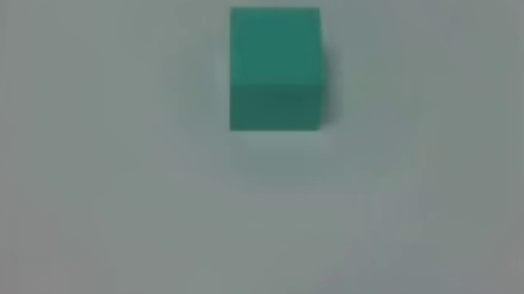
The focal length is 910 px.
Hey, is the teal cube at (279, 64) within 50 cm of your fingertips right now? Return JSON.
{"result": true}
